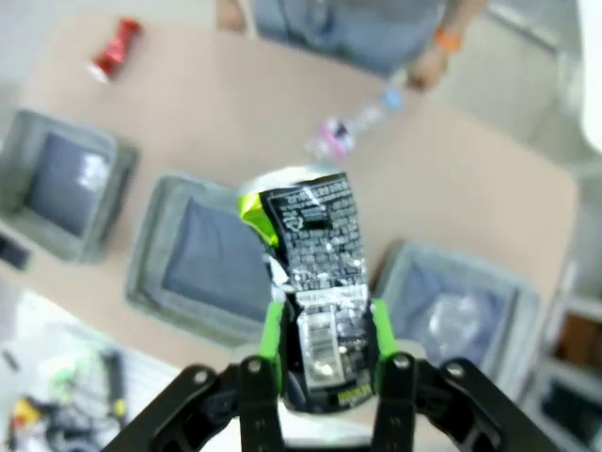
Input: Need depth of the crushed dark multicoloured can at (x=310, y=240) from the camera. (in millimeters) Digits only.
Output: 134
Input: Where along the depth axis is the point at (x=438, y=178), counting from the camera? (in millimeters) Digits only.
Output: 546
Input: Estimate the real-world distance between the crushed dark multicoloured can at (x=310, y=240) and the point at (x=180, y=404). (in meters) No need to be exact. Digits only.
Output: 0.08
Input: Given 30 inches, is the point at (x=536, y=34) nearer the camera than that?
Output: No
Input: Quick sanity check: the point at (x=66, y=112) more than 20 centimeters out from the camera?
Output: Yes
